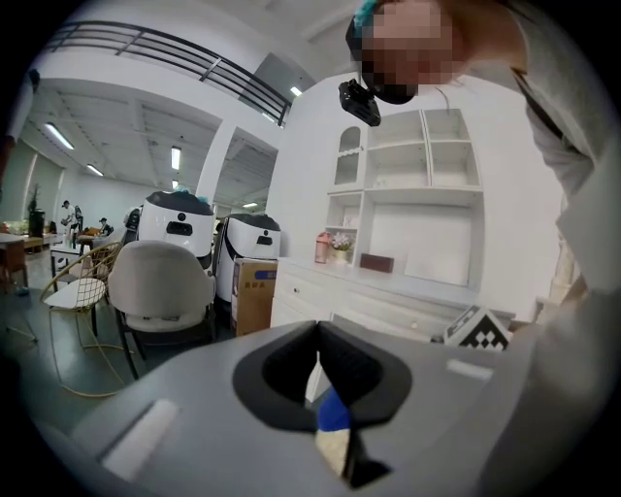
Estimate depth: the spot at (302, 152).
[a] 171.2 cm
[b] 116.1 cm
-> [a]
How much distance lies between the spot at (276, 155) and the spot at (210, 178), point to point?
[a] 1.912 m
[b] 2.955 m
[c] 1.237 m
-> [c]
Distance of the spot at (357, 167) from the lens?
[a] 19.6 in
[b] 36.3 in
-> [b]
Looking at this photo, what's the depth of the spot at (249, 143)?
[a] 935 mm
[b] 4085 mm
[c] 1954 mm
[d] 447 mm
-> [c]
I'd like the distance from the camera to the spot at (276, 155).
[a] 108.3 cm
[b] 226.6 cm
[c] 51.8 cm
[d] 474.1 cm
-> [b]
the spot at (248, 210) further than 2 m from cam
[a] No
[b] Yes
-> [b]
